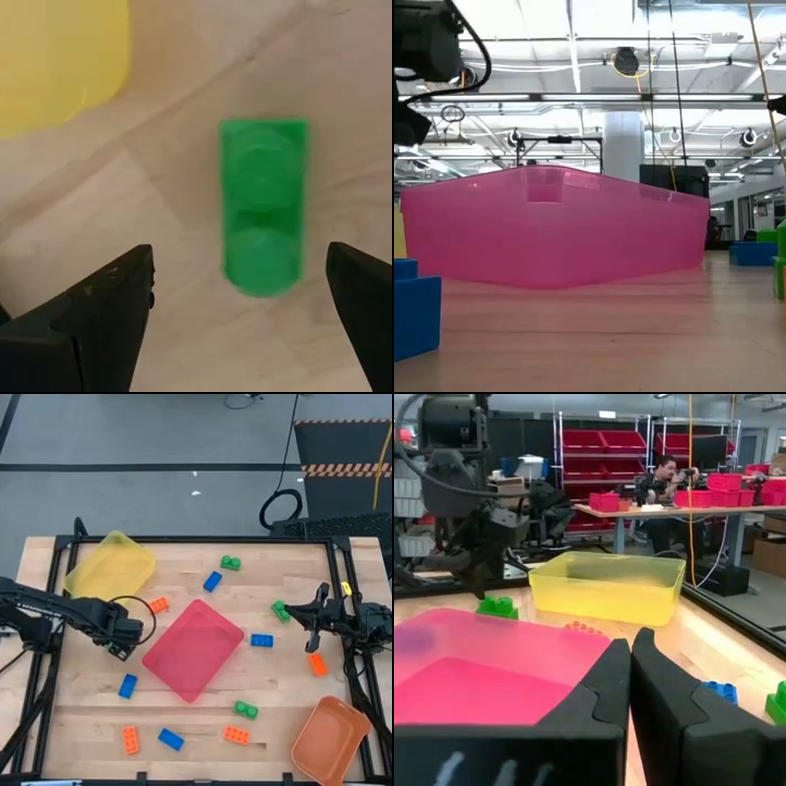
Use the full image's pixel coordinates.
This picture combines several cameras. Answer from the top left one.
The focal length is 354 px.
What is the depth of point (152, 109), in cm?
14.6
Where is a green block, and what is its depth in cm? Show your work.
Location: (263, 207)
Endpoints: (263, 119), (263, 296)
Apparent span = 296 - 119 = 177 px
True span ≈ 6.2 cm
Depth = focal length × true span / apparent span = 354 × 6.2 / 177 = 12.4 cm
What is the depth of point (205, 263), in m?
0.161
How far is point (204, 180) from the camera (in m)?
0.150
